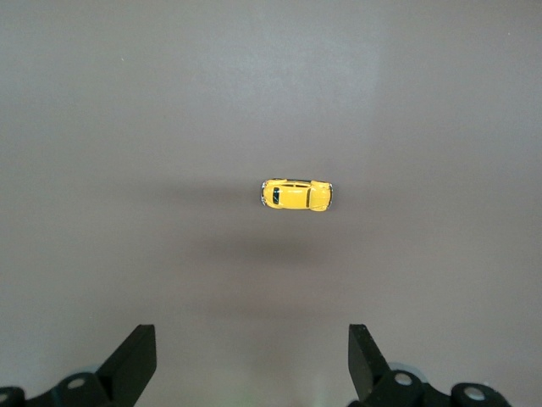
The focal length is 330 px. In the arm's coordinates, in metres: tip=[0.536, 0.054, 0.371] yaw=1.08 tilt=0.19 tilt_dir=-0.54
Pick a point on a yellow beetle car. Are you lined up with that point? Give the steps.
Yellow beetle car: pixel (281, 192)
Spot straight below the gripper: (268, 183)
Offset right in the image ≈ 0.019 m
Offset up in the image ≈ -0.012 m
Image right, in the arm's axes = (cos(yaw), sin(yaw)) = (cos(1.08), sin(1.08)) = (0.471, 0.882)
Image up, in the arm's axes = (-sin(yaw), cos(yaw)) = (-0.882, 0.471)
Move = offset right · image right + offset up · image up = 0.019 · (0.471, 0.882) + (-0.012) · (-0.882, 0.471) = (0.020, 0.011) m
Target = tip + move = (0.536, 0.054) + (0.020, 0.011) = (0.556, 0.065) m
Distance to move = √(0.020² + 0.011²) = 0.023 m
Lined up (within 0.02 m)? 0.023 ≥ 0.02, so no
